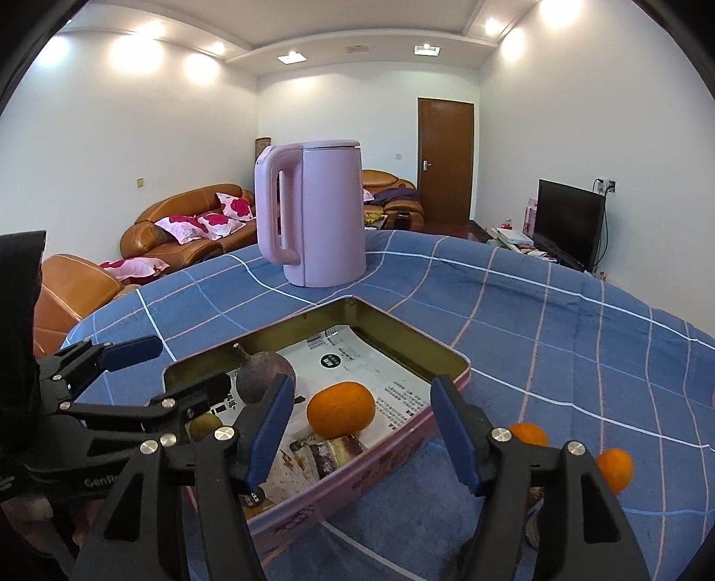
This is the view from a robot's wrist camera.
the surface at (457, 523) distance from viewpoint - 0.12 m
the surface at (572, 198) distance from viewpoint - 1.20 m
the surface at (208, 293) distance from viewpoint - 0.37 m
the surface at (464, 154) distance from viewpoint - 3.56 m
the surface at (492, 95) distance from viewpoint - 2.50 m
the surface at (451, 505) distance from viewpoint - 0.13 m
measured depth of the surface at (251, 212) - 2.89 m
